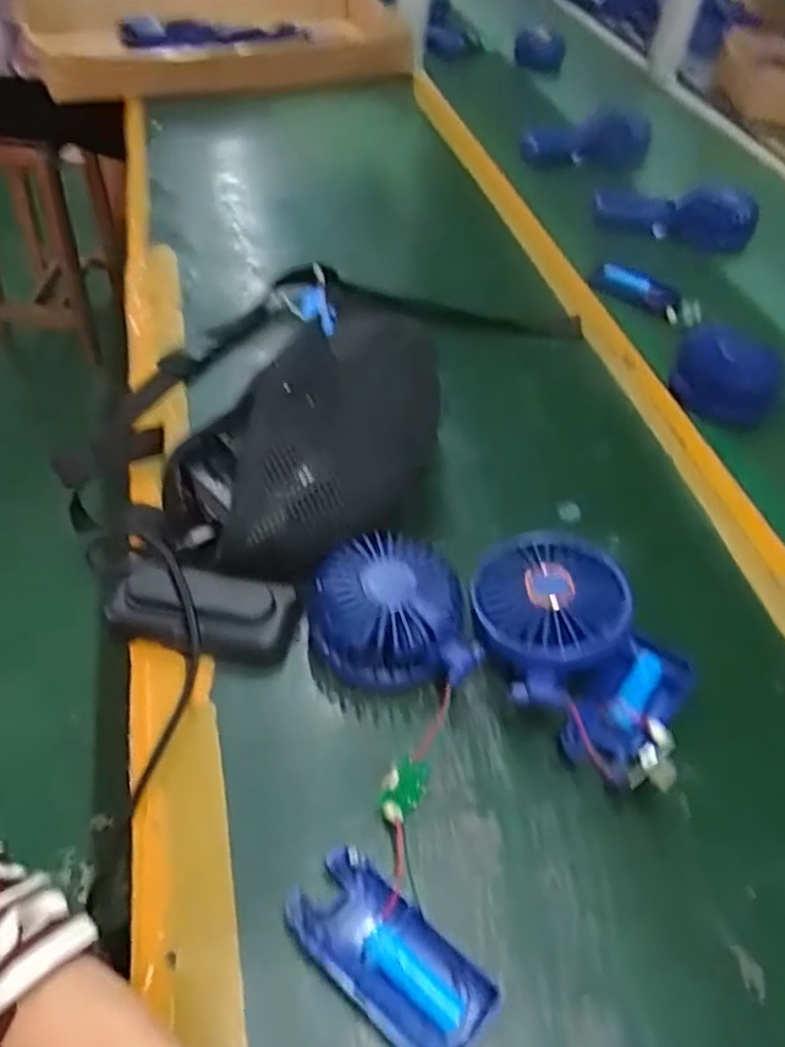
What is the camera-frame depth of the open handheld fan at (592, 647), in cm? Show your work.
Edges: (502, 543), (673, 785)
Actual size across the line of sight ~ 16.4 cm
Size in pixels = sqrt((673 - 502)**2 + (785 - 543)**2) = 296 px
Focal length ~ 750 px
Depth = focal length * actual size / size in pixels = 750 * 16.4 / 296 = 41.6 cm
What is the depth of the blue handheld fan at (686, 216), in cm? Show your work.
Edges: (594, 199), (756, 227)
Actual size across the line of sight ~ 19.3 cm
Size in pixels = sqrt((756 - 594)**2 + (227 - 199)**2) = 164 px
Depth = focal length * actual size / size in pixels = 750 * 19.3 / 164 = 88.3 cm
